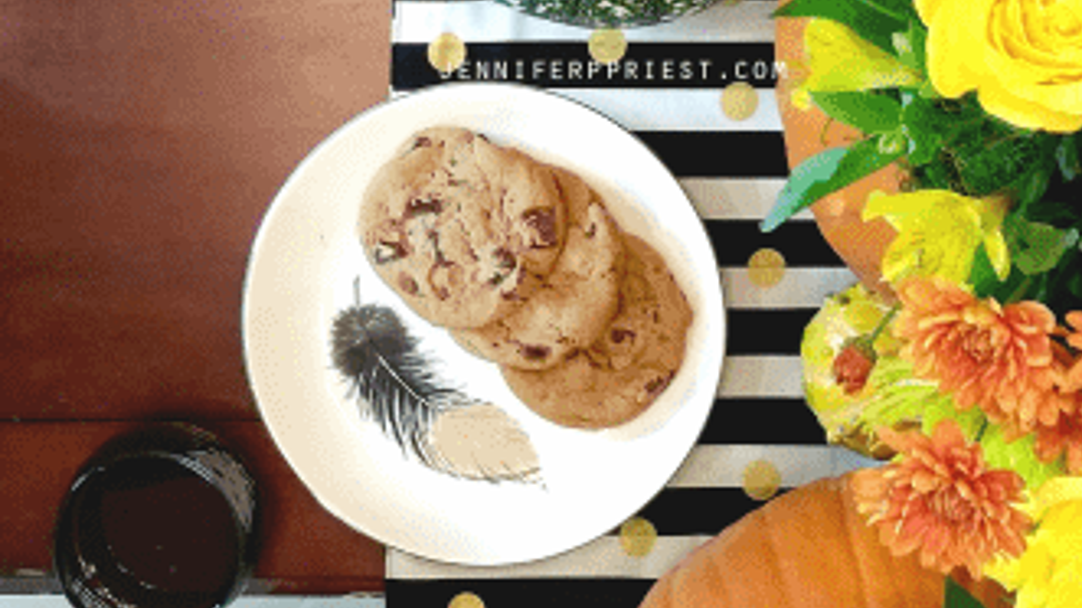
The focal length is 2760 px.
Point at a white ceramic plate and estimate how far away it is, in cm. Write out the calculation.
Pixel: (348, 282)
Edge pixels: (299, 168), (622, 518)
Span in the image = √((622 - 299)² + (518 - 168)²) = 476 px
Physical span ≈ 16.9 cm
Distance = focal length × physical span / span in the image = 2760 × 16.9 / 476 = 98.0 cm
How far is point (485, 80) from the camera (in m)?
0.994
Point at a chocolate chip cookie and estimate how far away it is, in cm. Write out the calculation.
Pixel: (462, 227)
Edge pixels: (361, 233), (563, 220)
Span in the image = √((563 - 361)² + (233 - 220)²) = 202 px
Physical span ≈ 6.9 cm
Distance = focal length × physical span / span in the image = 2760 × 6.9 / 202 = 94.3 cm
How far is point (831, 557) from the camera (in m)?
0.906
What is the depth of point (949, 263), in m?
0.717
